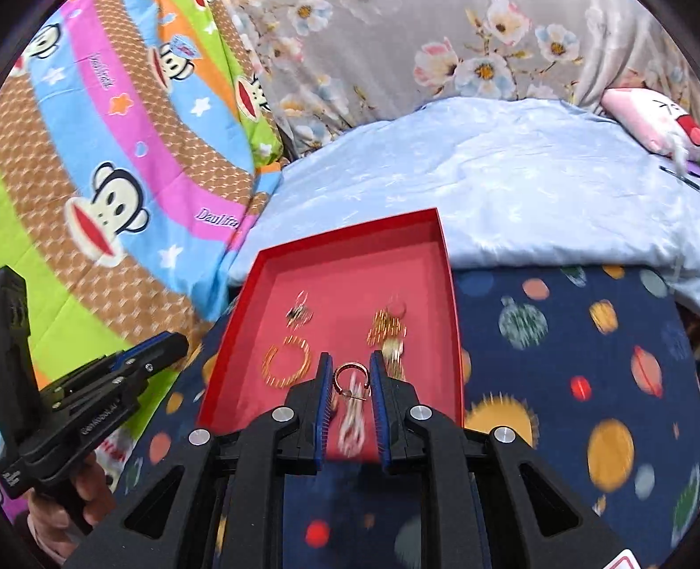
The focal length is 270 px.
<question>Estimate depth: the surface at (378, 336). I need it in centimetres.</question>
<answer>26.5 centimeters.</answer>
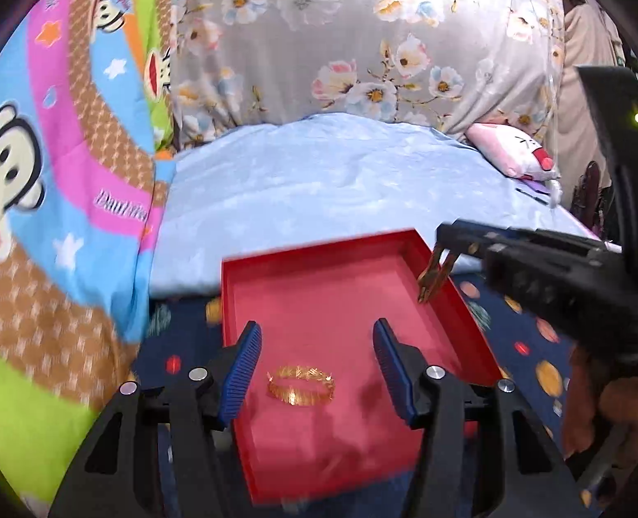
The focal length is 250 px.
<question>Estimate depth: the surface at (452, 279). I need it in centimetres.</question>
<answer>35.3 centimeters.</answer>
